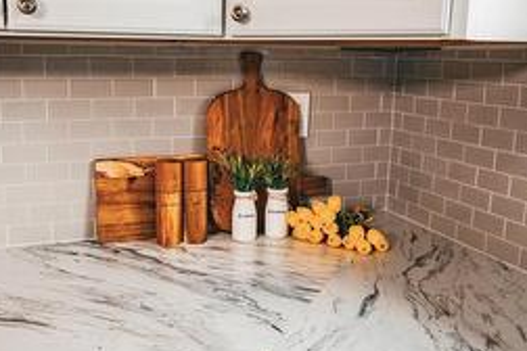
Which of the two, the green plant in vase located at [243, 195] or the wooden cutting board located at [249, 130], is bigger when measured along its longest axis?
(a) the wooden cutting board (b) the green plant in vase
(a) the wooden cutting board
need width of the wooden cutting board located at [249, 130]
(a) 0.22 metres (b) 0.96 metres (c) 0.46 metres (d) 0.10 metres
(a) 0.22 metres
Checking: how far is the wooden cutting board located at [249, 130] from my camera right now?
(a) 1.58 metres (b) 7.54 metres (c) 4.48 metres (d) 2.66 metres
(a) 1.58 metres
How far off is the yellow flower arrangement from whoever took this picture?
(a) 2.80 metres (b) 1.51 metres (c) 0.82 metres
(b) 1.51 metres
